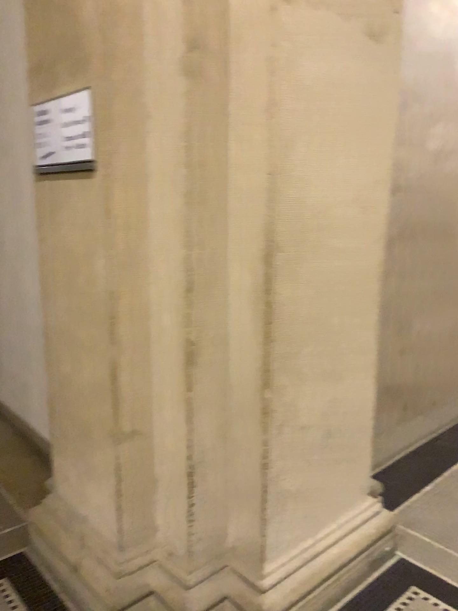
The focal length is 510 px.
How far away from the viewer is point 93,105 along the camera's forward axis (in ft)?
4.97

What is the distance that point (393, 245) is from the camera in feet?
9.02

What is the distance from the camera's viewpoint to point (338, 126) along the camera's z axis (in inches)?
66.1

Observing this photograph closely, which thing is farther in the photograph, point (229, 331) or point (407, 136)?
point (407, 136)

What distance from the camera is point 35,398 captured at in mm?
2992

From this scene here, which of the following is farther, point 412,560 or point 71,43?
point 412,560

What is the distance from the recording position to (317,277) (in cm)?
172

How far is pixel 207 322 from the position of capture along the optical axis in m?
1.66

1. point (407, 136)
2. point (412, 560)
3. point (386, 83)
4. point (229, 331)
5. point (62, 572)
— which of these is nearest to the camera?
point (229, 331)

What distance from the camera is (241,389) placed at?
1684 mm

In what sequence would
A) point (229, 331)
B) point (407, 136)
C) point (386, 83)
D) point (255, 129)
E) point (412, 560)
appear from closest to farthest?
point (255, 129), point (229, 331), point (386, 83), point (412, 560), point (407, 136)

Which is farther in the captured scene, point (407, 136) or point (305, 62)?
point (407, 136)

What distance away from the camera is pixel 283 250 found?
5.18 feet

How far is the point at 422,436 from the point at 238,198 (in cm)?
234

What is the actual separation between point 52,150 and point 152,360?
2.62 feet

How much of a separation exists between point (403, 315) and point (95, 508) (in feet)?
6.29

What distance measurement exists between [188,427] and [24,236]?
1658mm

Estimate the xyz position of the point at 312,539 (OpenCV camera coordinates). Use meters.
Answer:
(0.31, 0.89, 1.92)

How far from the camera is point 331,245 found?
1.75 metres

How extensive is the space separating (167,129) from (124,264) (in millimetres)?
439

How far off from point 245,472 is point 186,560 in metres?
0.38

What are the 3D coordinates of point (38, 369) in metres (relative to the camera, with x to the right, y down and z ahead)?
(-1.09, 0.38, 2.88)

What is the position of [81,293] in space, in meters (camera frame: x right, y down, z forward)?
(-0.51, -0.03, 1.73)
